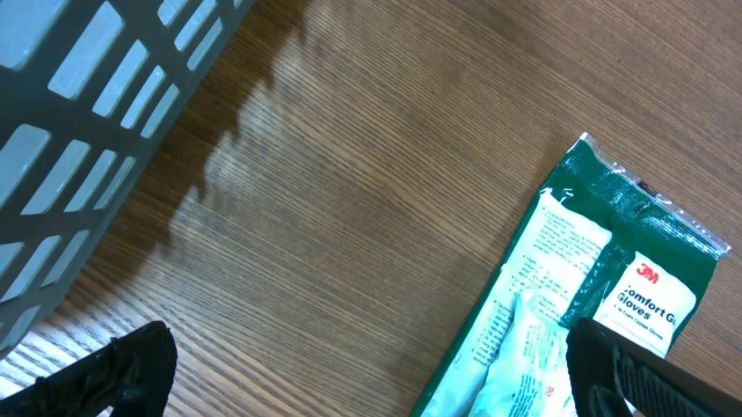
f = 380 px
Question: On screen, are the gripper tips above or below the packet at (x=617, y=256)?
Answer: below

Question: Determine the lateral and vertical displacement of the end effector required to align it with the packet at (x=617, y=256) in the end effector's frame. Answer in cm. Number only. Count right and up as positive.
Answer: [15.9, -6.1]

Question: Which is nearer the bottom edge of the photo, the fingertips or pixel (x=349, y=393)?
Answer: pixel (x=349, y=393)

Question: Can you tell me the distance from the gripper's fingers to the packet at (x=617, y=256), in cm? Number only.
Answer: 21.5

